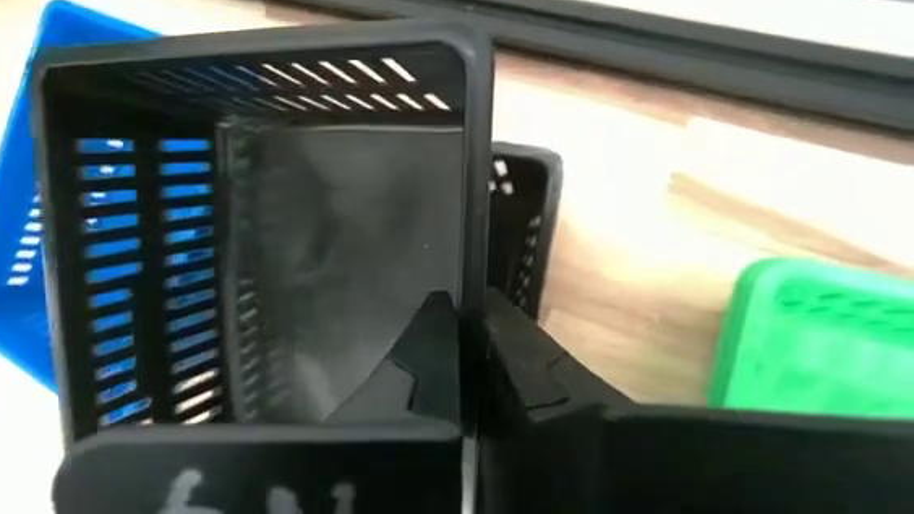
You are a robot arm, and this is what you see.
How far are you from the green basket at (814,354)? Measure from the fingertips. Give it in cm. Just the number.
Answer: 16.3
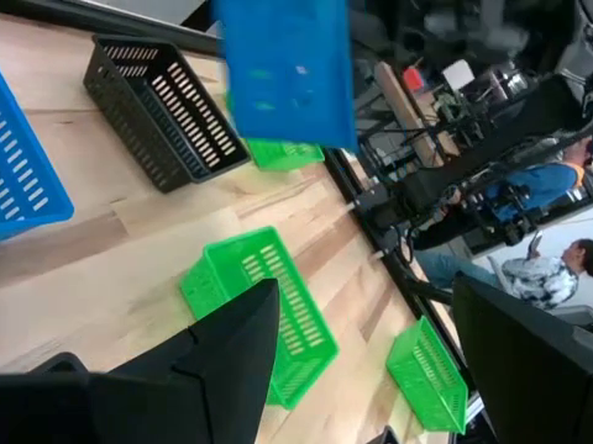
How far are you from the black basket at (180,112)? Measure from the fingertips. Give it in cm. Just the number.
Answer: 41.5
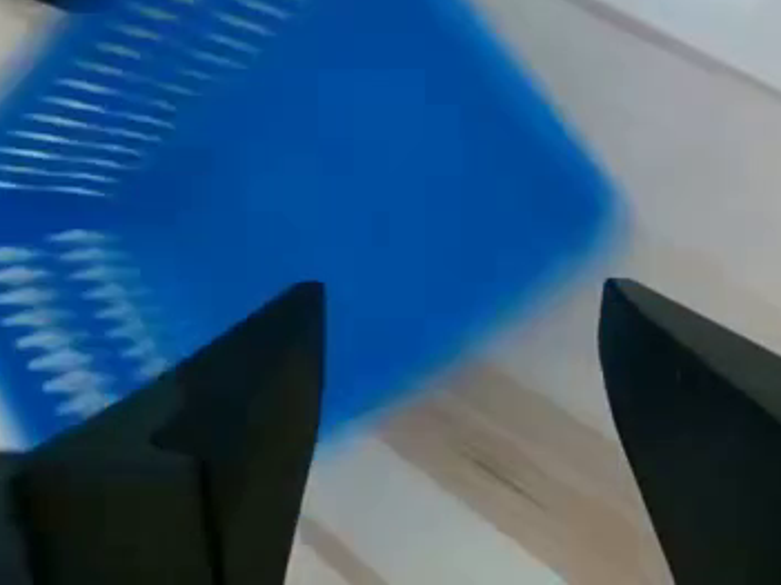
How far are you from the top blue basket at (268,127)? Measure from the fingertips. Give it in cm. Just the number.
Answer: 13.3
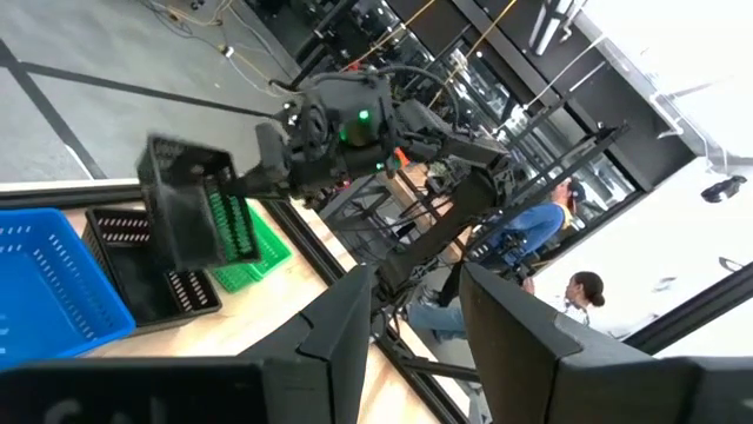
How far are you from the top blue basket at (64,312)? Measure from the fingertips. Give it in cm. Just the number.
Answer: 42.0
